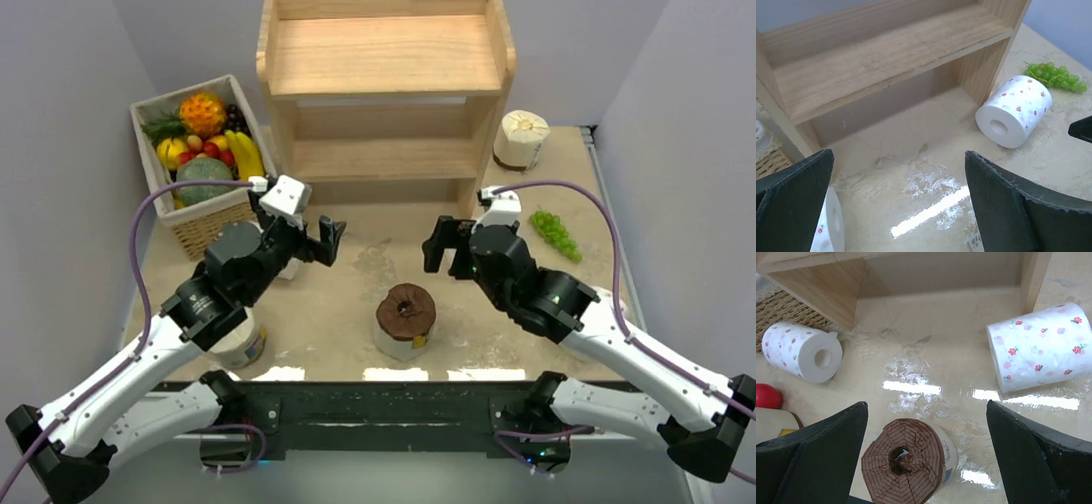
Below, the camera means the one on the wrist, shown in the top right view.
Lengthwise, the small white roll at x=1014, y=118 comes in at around 15.3 cm.
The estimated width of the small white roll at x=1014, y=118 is 10.2 cm.
